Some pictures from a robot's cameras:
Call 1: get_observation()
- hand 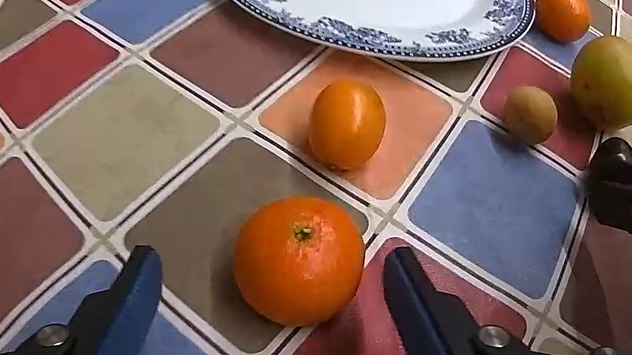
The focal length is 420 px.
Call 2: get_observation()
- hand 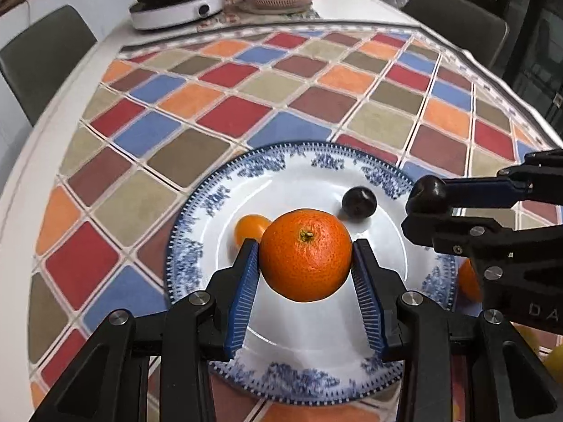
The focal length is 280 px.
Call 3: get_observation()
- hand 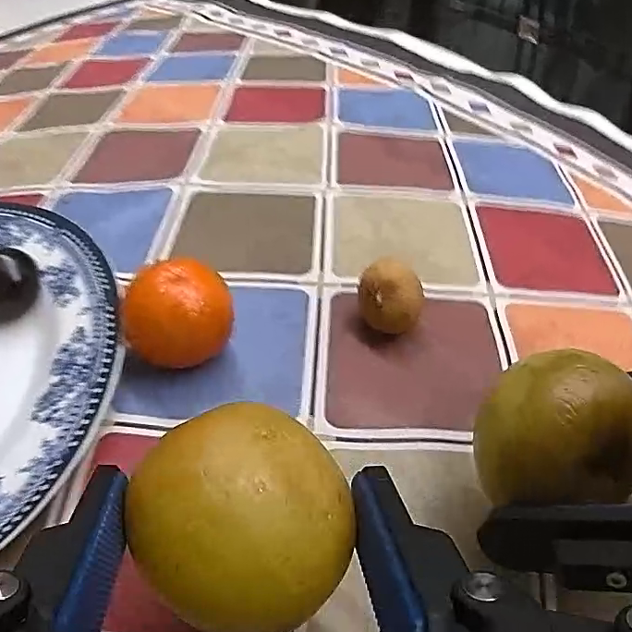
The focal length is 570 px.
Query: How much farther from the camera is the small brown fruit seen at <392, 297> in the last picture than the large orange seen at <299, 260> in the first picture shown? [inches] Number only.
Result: 3.3
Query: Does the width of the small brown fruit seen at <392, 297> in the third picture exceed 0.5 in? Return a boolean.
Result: true
